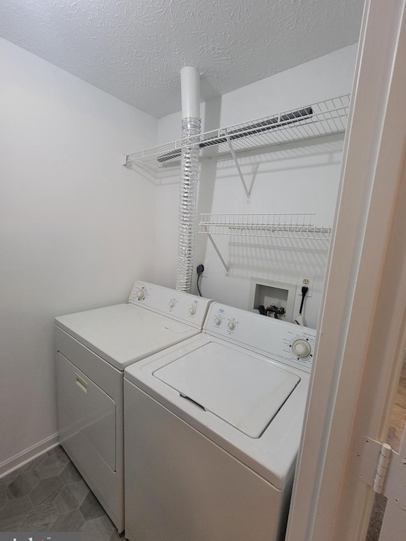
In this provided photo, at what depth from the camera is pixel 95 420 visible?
1.25 m

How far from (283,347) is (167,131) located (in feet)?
6.20

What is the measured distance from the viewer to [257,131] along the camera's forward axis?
1391 mm

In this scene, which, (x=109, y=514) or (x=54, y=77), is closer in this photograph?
(x=109, y=514)

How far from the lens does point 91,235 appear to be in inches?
68.5

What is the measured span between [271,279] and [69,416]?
1.56 meters

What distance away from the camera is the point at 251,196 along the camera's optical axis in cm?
160

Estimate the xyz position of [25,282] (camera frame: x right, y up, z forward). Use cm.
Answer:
(-110, -7, 147)

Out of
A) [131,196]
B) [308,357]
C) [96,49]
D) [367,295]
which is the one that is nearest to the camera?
[367,295]

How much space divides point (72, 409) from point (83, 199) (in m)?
1.37

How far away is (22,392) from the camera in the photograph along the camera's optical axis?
1.52m

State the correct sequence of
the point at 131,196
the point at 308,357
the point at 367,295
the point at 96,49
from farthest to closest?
1. the point at 131,196
2. the point at 96,49
3. the point at 308,357
4. the point at 367,295

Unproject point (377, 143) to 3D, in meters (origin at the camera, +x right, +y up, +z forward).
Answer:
(0.30, 0.22, 0.42)

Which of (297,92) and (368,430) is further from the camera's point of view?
(297,92)

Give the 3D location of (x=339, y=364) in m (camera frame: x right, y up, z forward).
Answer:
(0.27, -0.19, 0.47)

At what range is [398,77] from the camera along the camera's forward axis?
39 centimetres

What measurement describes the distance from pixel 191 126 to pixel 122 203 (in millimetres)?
781

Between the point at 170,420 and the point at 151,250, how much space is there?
1528 millimetres

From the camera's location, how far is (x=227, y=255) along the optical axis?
5.68 ft

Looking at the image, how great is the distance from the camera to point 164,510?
92 centimetres

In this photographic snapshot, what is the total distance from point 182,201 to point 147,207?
1.83ft

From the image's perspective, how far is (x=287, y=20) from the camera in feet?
3.58

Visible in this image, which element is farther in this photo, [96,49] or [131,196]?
[131,196]
